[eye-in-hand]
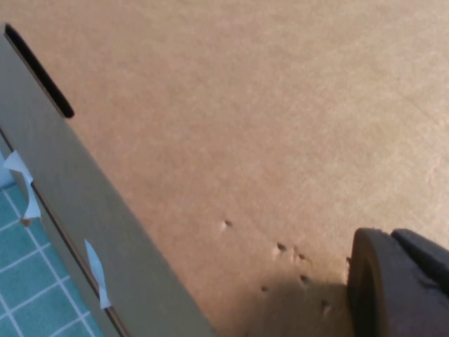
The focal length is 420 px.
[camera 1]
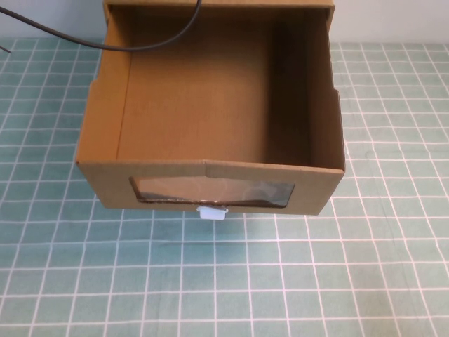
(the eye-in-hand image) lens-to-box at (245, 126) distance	0.147 m
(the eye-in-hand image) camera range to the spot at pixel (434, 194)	0.142 m
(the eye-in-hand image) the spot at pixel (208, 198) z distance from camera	0.128 m
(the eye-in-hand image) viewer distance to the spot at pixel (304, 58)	0.172 m
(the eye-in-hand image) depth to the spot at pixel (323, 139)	0.149 m
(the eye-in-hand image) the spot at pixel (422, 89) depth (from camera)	0.171 m
